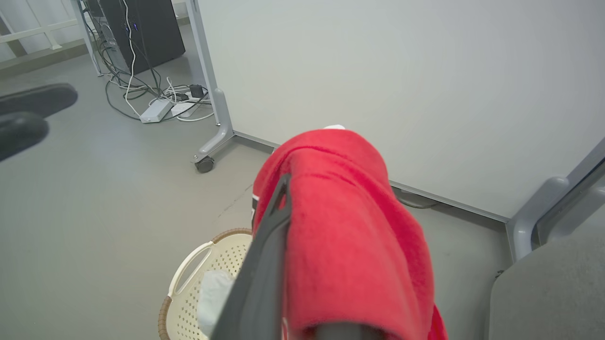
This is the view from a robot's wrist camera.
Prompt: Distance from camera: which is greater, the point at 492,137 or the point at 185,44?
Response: The point at 185,44

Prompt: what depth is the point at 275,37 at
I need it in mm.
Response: Roughly 578 millimetres

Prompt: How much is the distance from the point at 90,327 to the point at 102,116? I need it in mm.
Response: Roughly 1053 millimetres

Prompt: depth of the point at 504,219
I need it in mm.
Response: Roughly 585 millimetres

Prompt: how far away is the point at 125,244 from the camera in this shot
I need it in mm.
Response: Roughly 620 millimetres

